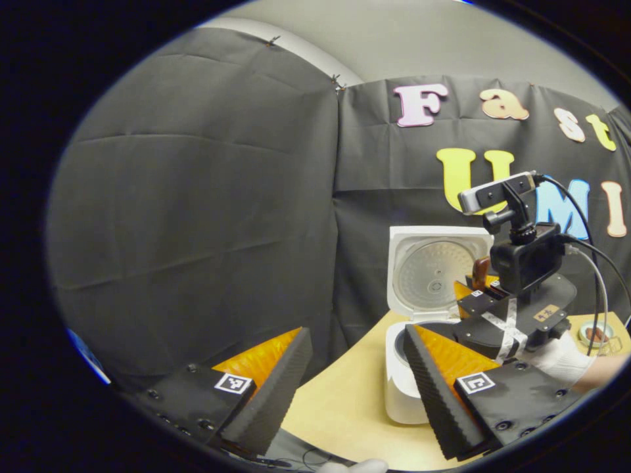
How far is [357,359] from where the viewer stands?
507 mm

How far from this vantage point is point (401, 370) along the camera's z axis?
0.308m

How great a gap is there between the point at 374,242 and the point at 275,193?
54.3cm

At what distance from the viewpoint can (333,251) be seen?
1078 millimetres

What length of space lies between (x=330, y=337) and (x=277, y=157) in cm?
106.3

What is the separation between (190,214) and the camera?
1.959ft

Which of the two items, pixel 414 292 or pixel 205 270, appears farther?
pixel 205 270

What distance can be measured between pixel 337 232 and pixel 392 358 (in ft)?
2.702

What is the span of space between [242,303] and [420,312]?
0.611 m

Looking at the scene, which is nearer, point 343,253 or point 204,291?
point 204,291

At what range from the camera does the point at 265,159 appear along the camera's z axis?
2.614 ft

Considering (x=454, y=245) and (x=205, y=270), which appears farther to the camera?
(x=205, y=270)

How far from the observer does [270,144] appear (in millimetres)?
807

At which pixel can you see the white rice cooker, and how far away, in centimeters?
(399,381), 25.7 centimeters

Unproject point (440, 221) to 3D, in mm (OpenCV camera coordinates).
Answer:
(559, -83, 827)

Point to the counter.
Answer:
(344, 407)

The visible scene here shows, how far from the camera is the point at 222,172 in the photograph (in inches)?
26.43

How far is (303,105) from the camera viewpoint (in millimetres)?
915

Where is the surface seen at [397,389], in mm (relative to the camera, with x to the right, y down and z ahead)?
(118, 291, 240)
